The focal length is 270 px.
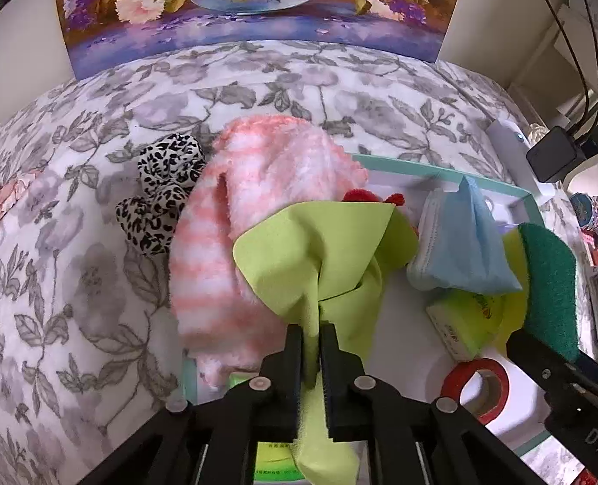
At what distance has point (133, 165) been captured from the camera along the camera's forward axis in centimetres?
19.7

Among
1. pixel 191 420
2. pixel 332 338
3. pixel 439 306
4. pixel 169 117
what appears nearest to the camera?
pixel 191 420

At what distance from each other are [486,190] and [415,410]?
21.6cm

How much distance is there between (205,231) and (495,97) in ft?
1.625

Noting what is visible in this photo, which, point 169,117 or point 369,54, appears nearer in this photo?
point 169,117

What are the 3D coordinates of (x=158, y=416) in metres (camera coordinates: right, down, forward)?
(-0.040, 0.048, 0.056)

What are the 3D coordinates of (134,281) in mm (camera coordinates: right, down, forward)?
(-115, 25, 160)

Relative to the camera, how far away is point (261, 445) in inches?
4.12

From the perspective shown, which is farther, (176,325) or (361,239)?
(176,325)

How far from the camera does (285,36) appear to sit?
293 mm

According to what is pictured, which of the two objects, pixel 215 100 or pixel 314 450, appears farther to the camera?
pixel 215 100

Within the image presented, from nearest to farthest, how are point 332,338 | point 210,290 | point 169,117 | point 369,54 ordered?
point 332,338 → point 210,290 → point 169,117 → point 369,54

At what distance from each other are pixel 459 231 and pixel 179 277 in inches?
6.16

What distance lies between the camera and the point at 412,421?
2.32 inches

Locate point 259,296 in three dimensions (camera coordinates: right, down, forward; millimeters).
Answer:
(-20, 27, 131)

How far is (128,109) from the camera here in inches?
8.97

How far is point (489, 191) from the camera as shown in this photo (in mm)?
199

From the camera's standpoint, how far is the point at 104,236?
0.558 ft

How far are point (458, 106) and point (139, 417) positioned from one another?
45.5 cm

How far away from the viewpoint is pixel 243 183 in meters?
0.137

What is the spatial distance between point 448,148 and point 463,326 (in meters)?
0.187

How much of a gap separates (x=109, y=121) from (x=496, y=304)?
37.1 cm

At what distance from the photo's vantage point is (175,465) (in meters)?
0.041
